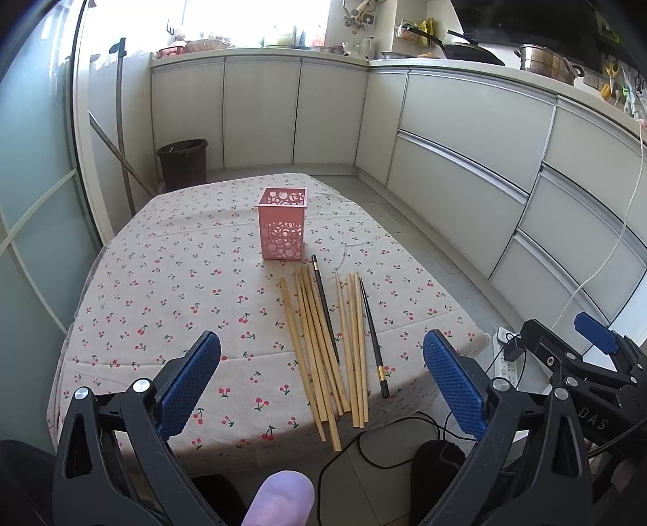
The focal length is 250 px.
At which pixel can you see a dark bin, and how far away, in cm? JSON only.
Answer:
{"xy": [183, 164], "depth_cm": 91.7}

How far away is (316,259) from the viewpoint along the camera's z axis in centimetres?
41.8

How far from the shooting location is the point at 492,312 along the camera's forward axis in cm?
72.5

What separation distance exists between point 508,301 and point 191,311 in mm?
858

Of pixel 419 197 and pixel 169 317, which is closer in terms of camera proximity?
pixel 169 317

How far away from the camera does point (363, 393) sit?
241 mm

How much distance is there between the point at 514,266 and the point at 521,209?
179 millimetres

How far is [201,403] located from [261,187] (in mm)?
557

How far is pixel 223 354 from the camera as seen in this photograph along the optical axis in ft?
0.875

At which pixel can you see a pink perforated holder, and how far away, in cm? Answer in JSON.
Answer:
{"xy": [282, 228], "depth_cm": 37.7}

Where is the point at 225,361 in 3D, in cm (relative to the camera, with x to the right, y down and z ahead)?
(-11.4, 11.3, 26.1)

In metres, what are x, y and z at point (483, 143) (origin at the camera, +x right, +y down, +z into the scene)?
(0.532, -0.402, 0.633)

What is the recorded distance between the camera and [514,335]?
1.887 feet

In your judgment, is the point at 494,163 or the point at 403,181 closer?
the point at 494,163

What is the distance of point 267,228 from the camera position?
380mm

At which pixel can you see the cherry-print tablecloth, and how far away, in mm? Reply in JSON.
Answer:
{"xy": [162, 291], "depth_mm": 327}

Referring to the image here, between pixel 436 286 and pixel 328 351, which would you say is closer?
pixel 328 351

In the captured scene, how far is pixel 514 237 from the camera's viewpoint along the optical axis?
0.598 m

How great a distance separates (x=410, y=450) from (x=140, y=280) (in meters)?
0.606

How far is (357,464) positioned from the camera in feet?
1.206
